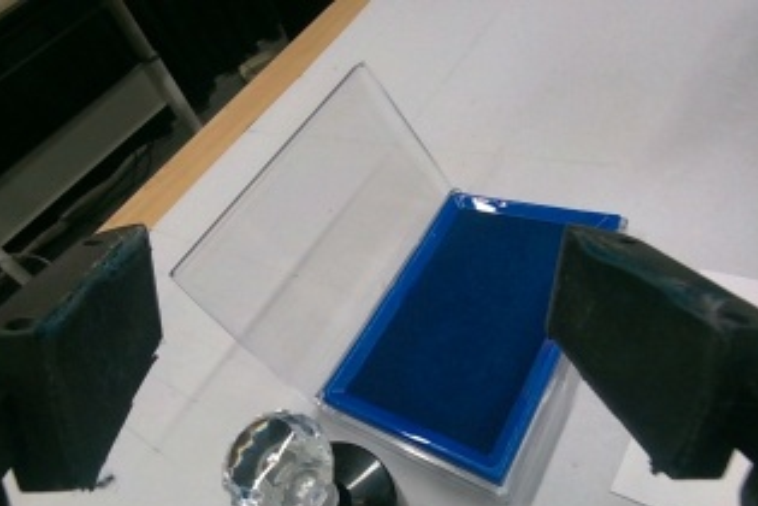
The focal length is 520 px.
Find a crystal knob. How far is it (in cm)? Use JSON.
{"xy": [280, 461], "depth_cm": 15.0}
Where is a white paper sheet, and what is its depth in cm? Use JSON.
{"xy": [701, 502], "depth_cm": 16.6}
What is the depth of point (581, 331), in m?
0.095
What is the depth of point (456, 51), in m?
0.400
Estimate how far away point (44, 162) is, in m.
1.556
